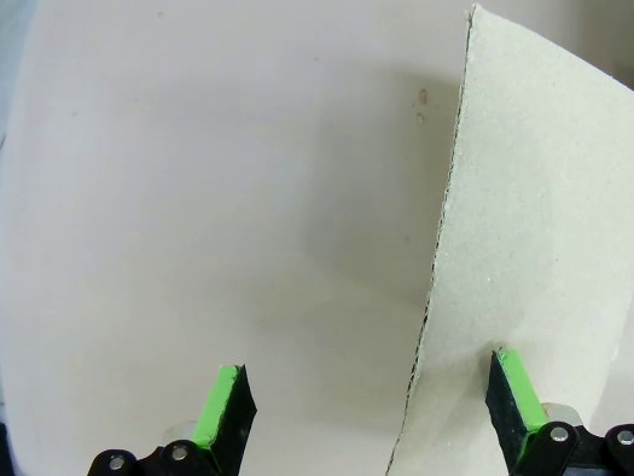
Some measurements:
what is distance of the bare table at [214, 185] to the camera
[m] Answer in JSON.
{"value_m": 0.286}
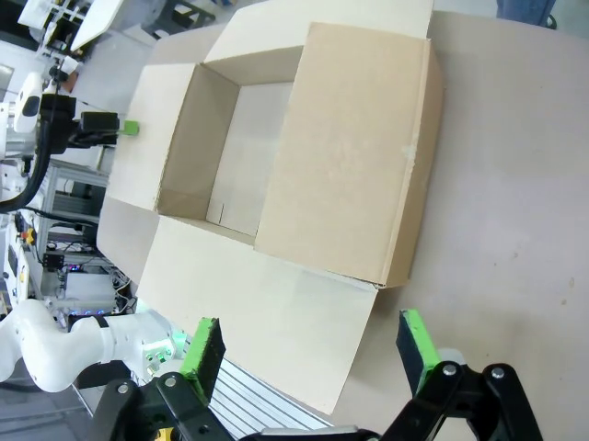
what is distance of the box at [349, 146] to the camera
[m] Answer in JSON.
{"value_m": 0.285}
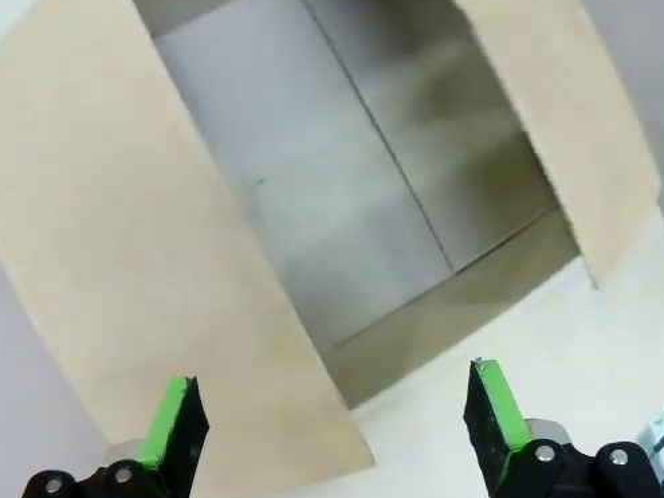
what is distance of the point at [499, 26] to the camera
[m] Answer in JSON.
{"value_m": 0.201}
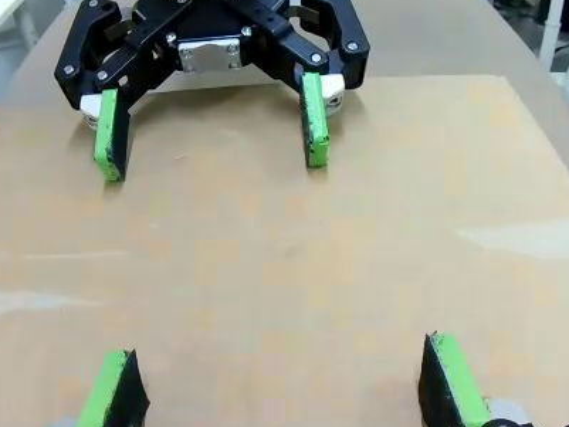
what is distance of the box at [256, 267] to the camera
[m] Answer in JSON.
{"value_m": 0.189}
